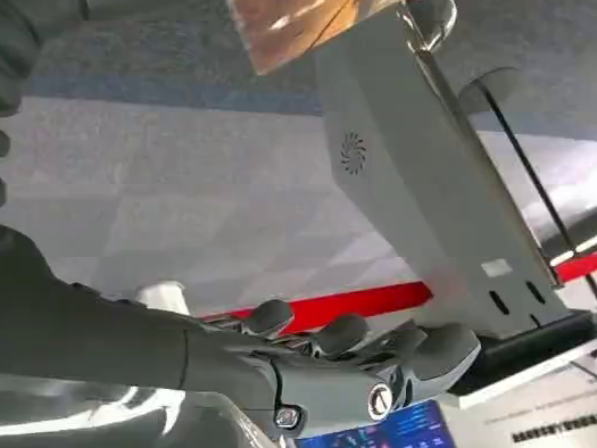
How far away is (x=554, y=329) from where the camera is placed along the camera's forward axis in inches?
32.33

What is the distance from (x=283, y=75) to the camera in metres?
1.566

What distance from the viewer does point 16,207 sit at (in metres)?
1.729

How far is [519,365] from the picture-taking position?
0.746 metres

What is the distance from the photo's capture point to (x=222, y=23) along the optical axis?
1.302 metres
